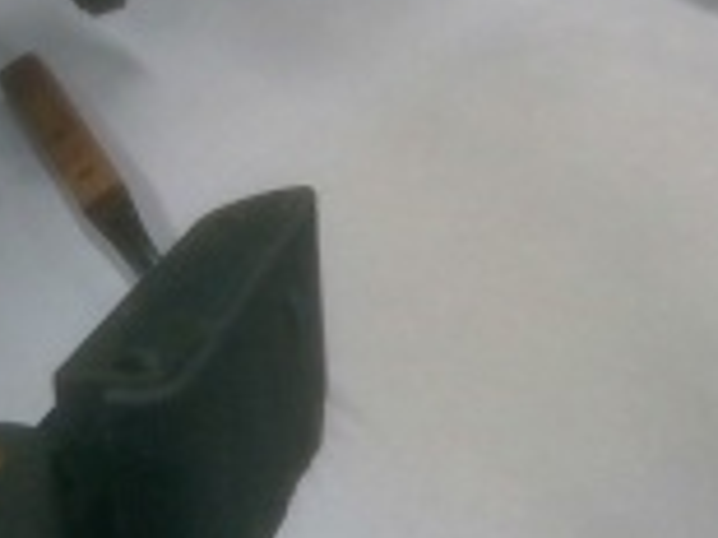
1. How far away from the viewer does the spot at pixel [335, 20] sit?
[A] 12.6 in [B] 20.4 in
[A] 12.6 in
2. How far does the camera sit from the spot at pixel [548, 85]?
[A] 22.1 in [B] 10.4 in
[B] 10.4 in
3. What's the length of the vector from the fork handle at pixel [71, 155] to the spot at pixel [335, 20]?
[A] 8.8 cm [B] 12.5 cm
[A] 8.8 cm
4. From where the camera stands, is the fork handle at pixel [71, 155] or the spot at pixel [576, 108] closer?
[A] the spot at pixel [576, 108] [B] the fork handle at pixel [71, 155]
[A] the spot at pixel [576, 108]
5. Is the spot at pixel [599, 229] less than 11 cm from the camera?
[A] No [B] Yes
[A] No
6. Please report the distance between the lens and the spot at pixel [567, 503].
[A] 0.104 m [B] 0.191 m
[B] 0.191 m
